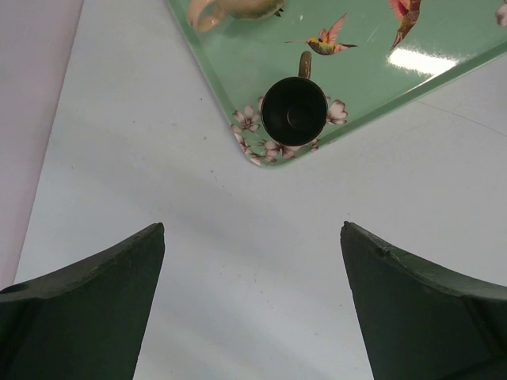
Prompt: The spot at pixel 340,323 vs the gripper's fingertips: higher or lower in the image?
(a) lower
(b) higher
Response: a

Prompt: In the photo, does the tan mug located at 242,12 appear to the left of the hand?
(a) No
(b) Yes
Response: b

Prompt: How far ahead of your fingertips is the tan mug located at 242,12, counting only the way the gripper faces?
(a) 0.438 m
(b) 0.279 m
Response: b

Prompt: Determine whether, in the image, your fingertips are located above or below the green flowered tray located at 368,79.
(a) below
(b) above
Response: a

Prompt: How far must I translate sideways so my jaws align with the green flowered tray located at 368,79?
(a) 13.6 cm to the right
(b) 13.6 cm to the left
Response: a

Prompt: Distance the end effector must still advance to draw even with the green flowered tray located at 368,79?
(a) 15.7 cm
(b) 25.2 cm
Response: b

